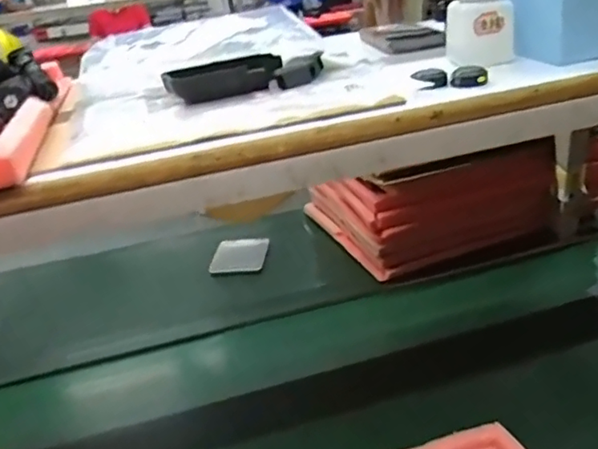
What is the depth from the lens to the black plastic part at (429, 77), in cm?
49.0
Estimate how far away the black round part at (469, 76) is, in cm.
48.0
